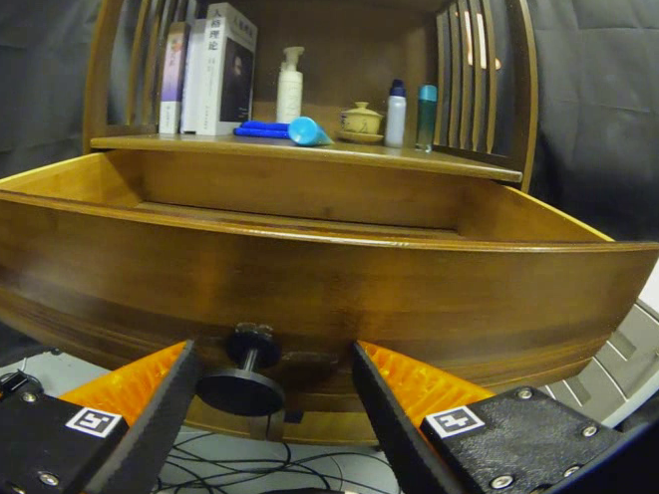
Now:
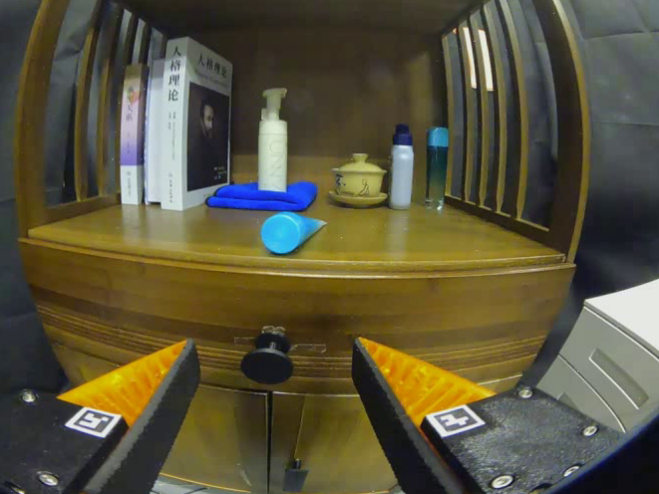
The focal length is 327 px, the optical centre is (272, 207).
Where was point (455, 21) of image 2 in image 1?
[446, 3]
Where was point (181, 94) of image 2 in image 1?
[220, 45]
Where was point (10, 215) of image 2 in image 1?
[38, 160]
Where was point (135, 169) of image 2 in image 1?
[174, 104]
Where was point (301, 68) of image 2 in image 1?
[316, 32]
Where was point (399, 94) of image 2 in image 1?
[398, 57]
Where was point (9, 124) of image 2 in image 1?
[41, 77]
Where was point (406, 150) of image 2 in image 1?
[400, 100]
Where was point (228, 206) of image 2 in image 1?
[252, 135]
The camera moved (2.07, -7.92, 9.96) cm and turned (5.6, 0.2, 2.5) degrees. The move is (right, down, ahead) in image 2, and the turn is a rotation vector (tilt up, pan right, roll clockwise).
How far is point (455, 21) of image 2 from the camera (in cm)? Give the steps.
Match in image 1: (446, 3)
Lens distortion: too large to triangulate
Depth ≈ 39.2 cm
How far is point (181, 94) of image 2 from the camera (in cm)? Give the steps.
Match in image 1: (220, 45)
Lens distortion: too large to triangulate
Depth ≈ 39.0 cm
